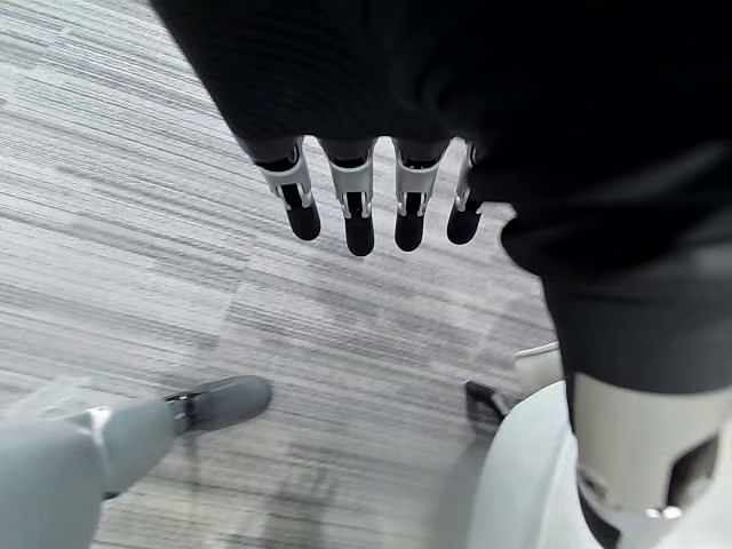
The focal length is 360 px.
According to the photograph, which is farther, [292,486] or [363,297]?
[363,297]

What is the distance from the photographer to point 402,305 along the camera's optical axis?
0.669m

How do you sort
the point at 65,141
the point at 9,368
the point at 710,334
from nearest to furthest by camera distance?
the point at 710,334, the point at 9,368, the point at 65,141

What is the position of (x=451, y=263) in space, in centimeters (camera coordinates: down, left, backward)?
(-6.5, -16.0, -74.0)

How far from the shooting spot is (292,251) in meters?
0.634

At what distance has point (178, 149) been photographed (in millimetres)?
626

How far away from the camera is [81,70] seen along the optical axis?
61.8 cm

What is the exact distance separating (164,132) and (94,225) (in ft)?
0.664

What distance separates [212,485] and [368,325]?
0.335 m

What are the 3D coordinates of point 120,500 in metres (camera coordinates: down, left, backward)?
(0.275, 0.339, -0.480)

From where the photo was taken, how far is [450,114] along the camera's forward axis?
6.3 cm

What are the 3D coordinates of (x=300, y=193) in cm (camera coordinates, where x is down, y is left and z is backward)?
(-4.1, 3.0, -14.4)

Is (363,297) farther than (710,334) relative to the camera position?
Yes

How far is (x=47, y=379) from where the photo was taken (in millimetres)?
490

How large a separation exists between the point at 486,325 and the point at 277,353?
407mm

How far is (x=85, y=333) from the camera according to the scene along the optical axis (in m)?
0.517

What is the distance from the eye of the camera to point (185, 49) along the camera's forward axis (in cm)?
6.5

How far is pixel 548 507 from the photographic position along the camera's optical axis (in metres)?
0.327

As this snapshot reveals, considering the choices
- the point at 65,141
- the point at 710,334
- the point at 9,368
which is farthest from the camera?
the point at 65,141

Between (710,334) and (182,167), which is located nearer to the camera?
(710,334)

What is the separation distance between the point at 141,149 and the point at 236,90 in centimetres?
68.0

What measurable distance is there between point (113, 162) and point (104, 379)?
34.8 cm

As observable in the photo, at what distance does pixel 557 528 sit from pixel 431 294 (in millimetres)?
438
